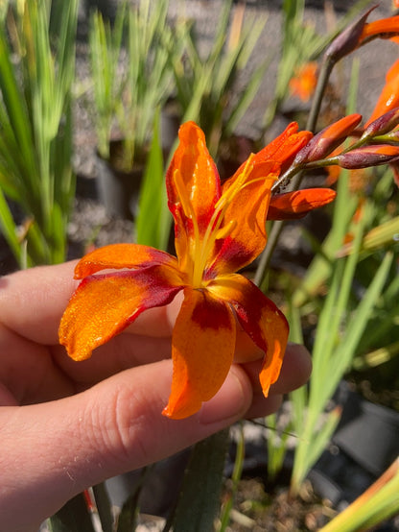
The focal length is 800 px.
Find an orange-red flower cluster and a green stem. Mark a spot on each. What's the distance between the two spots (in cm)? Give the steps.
Orange-red flower cluster: at (198, 269), depth ≈ 22.5 cm
Green stem: at (298, 175), depth ≈ 22.9 cm
Gap in the image plane ≈ 3.9 cm
Depth gap = 22.9 − 22.5 = 0.4 cm
Straight-line distance = √(gap in the image plane² + depth gap²) = √(3.9² + 0.4²) = 3.9 cm
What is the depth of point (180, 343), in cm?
20.2
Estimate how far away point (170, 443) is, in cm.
24.3
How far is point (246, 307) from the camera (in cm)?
21.4
